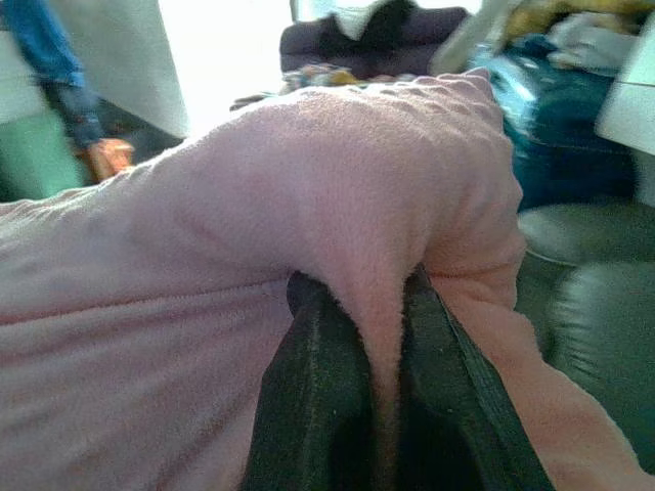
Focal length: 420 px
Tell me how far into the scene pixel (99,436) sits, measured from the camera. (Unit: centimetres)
About 9.1 centimetres from the camera.
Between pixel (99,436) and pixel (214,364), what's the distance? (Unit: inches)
Close to 1.1 inches.
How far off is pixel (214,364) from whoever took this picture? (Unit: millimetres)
Maybe 98 millimetres.
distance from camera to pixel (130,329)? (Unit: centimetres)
About 10.4 centimetres.
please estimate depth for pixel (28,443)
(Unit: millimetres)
It's 94 millimetres away.
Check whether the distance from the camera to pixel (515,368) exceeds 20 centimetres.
No
